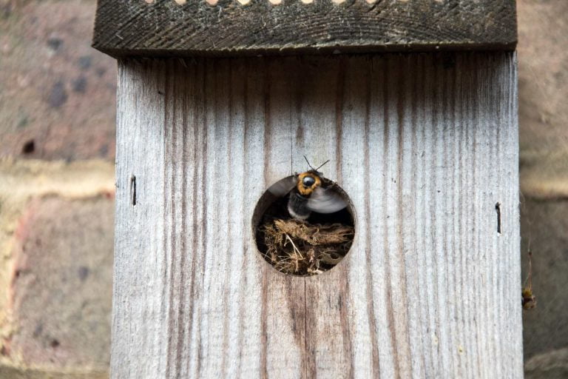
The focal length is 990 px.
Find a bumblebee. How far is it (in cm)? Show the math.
Position in the image: (308, 194)
Endpoints: (271, 186), (346, 203)
Size in the image = √((346 − 271)² + (203 − 186)²) = 77 px
Real size ≈ 2.5 cm
Depth = focal length × real size ÷ size in the image = 990 × 2.5 ÷ 77 = 32.1 cm
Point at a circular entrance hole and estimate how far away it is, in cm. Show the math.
Position in the image: (302, 234)
Endpoints: (252, 226), (354, 234)
Size in the image = √((354 − 252)² + (234 − 226)²) = 102 px
Real size ≈ 3.4 cm
Depth = focal length × real size ÷ size in the image = 990 × 3.4 ÷ 102 = 33.0 cm
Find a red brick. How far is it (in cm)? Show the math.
Position in the image: (63, 284)
Endpoints: (58, 367), (69, 200)
Size in the image = √((69 − 58)² + (367 − 200)²) = 167 px
Real size ≈ 6.4 cm
Depth = focal length × real size ÷ size in the image = 990 × 6.4 ÷ 167 = 37.9 cm
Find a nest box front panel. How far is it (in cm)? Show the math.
Position in the image: (390, 183)
Endpoints: (117, 224), (517, 209)
Size in the image = √((517 − 117)² + (224 − 209)²) = 400 px
Real size ≈ 12.6 cm
Depth = focal length × real size ÷ size in the image = 990 × 12.6 ÷ 400 = 31.2 cm
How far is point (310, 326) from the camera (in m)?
0.309
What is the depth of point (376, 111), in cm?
31.1
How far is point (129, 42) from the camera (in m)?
0.291
